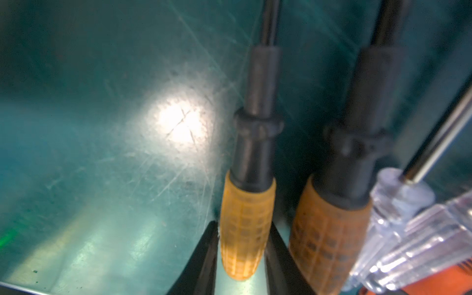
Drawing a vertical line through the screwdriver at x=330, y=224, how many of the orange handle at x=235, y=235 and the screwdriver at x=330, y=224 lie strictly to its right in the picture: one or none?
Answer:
None.
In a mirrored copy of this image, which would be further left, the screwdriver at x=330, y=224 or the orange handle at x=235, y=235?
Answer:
The screwdriver.
